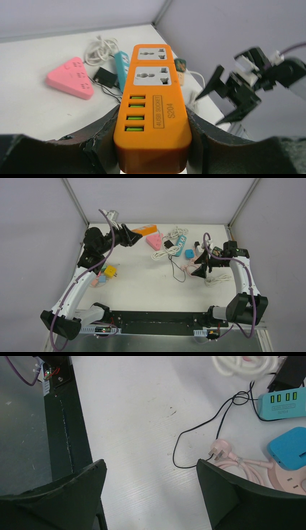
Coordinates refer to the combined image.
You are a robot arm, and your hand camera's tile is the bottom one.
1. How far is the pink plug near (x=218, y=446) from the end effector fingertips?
0.192 m.
